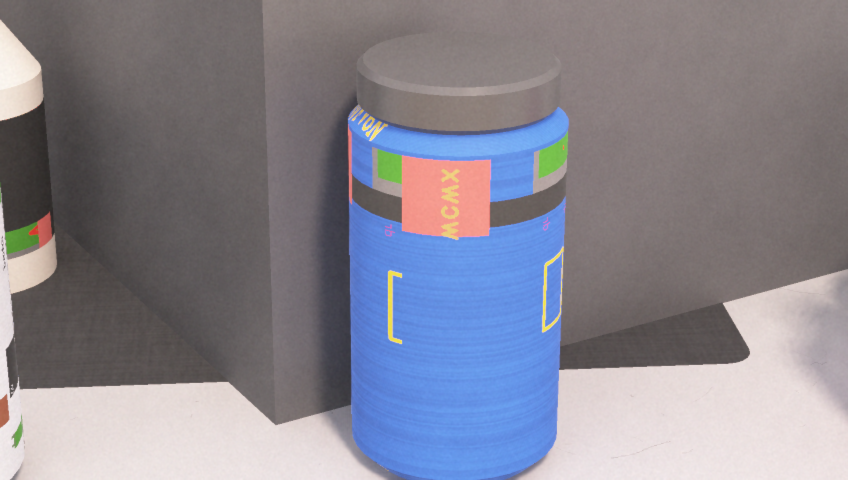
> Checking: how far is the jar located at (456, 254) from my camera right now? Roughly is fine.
about 54 cm
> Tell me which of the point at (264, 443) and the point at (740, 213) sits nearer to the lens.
the point at (264, 443)
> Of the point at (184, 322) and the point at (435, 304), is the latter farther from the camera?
no
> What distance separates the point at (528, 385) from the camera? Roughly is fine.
about 57 cm
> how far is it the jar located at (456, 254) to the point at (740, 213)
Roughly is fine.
about 20 cm
